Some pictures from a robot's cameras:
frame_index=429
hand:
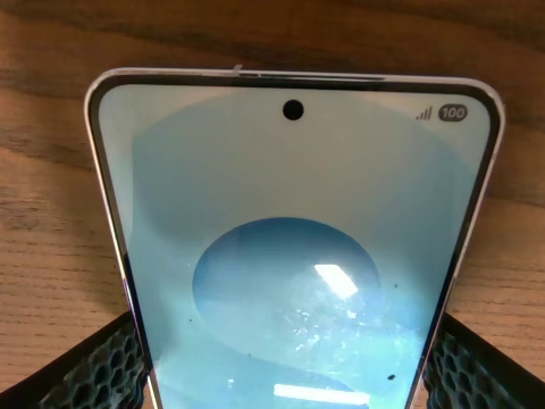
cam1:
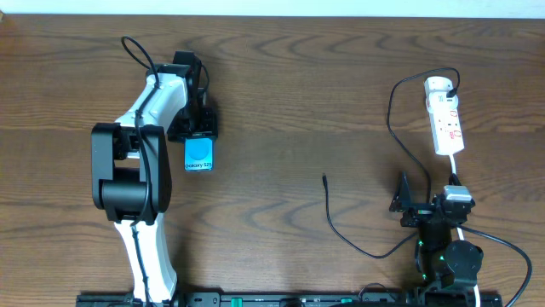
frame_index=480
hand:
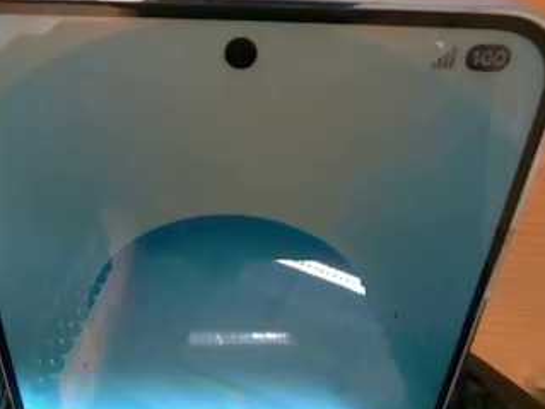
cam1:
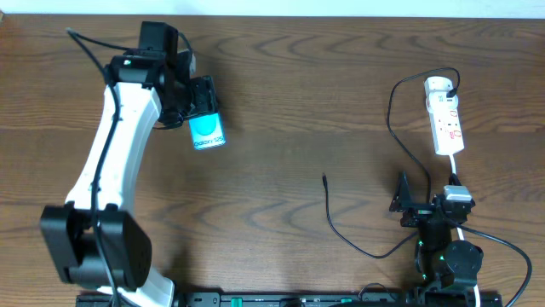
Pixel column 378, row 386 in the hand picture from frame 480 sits 8.8 centimetres from the camera.
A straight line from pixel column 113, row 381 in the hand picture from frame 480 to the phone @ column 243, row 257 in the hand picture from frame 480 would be 3.1 centimetres long.
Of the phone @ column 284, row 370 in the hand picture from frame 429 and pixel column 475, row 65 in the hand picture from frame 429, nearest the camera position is pixel column 475, row 65 in the hand picture from frame 429.
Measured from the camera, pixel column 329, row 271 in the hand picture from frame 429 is 7.4 centimetres away.
